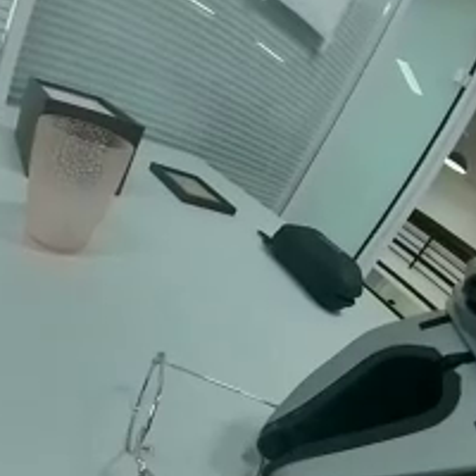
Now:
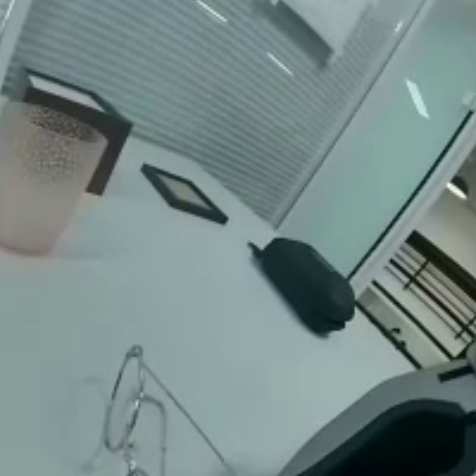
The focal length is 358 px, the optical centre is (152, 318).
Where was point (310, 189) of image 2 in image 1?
[311, 174]
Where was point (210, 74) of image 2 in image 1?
[206, 70]
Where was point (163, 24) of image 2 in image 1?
[157, 25]
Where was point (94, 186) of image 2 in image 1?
[118, 189]
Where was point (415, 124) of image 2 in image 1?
[409, 103]
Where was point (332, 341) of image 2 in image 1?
[342, 317]
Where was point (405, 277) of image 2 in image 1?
[410, 256]
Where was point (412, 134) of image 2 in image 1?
[407, 113]
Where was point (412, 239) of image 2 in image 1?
[414, 217]
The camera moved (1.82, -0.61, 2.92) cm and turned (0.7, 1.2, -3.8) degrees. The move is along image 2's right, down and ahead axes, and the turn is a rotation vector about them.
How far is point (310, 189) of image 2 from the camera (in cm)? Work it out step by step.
In image 1: (311, 174)
Lens distortion: too large to triangulate
Depth ≈ 127.0 cm
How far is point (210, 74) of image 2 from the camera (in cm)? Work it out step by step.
In image 1: (206, 70)
Lens distortion: too large to triangulate
Depth ≈ 82.9 cm
